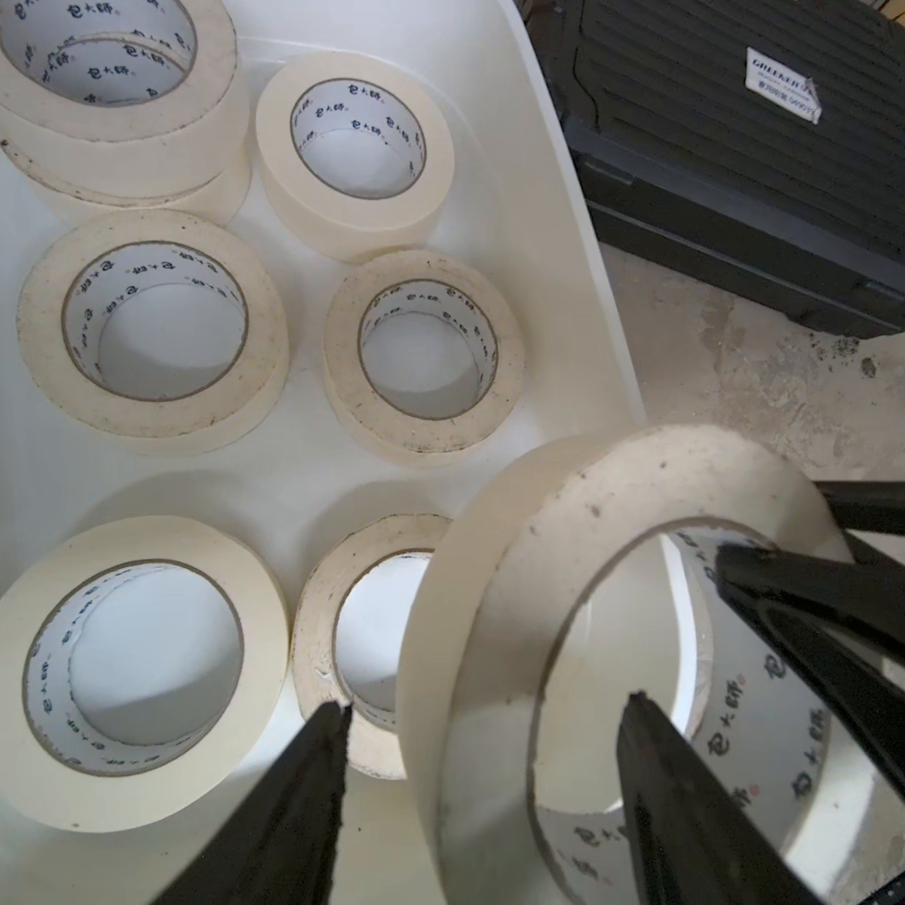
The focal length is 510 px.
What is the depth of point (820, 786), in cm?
11.8
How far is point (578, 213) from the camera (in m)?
0.275
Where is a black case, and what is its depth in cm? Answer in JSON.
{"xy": [773, 205], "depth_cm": 34.8}
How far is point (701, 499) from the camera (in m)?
0.107
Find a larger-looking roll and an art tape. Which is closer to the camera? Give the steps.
Larger-looking roll: pixel (115, 89), depth ≈ 29.6 cm
Art tape: pixel (130, 253), depth ≈ 25.7 cm
Depths: 25.7 < 29.6
Closer to the camera: art tape
